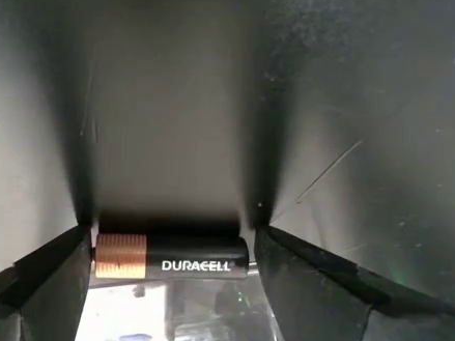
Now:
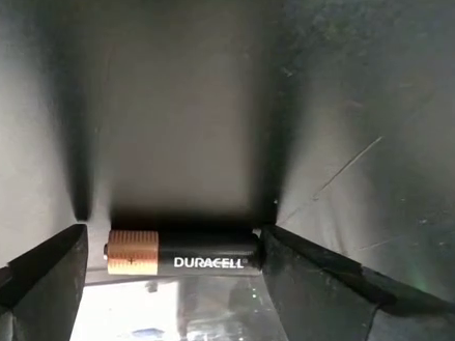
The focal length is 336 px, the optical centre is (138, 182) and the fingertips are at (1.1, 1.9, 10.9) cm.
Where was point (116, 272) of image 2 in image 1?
[104, 275]
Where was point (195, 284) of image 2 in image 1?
[182, 287]
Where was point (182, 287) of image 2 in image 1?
[170, 291]
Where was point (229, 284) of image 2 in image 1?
[216, 287]
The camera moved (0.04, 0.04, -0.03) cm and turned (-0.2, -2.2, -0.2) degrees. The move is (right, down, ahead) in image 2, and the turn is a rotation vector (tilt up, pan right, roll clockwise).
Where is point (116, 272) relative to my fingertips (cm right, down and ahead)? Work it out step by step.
Same point in image 1: (104, 275)
Lens distortion: small
Corrected for the turn = (104, 275) rotated by (0.2, 2.2, 0.2) degrees = (117, 273)
Parallax in x = 117 - 116 = 1 px, too small to triangulate
Depth by eye: about 10.9 cm
Right of the camera = (x - centre x) * depth / focal length = (116 - 138) * 10.9 / 336 = -0.7 cm
Down from the camera = (y - centre y) * depth / focal length = (272 - 182) * 10.9 / 336 = 2.9 cm
Offset = (right, down, depth) - fingertips = (-0.7, 2.9, 10.9) - (1.1, 1.9, 10.9) = (-1.8, 1.0, 0.0) cm
Between the fingers? yes
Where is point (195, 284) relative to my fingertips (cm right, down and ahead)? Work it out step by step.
Same point in image 1: (182, 287)
Lens distortion: small
Corrected for the turn = (182, 287) rotated by (0.2, 2.2, 0.2) degrees = (195, 286)
Parallax in y = 286 - 284 = 2 px, too small to triangulate
Depth by eye: about 14.9 cm
Right of the camera = (x - centre x) * depth / focal length = (195 - 138) * 14.9 / 336 = 2.5 cm
Down from the camera = (y - centre y) * depth / focal length = (284 - 182) * 14.9 / 336 = 4.5 cm
Offset = (right, down, depth) - fingertips = (2.5, 4.5, 14.9) - (1.1, 1.9, 10.9) = (1.4, 2.6, 4.0) cm
Between the fingers? no
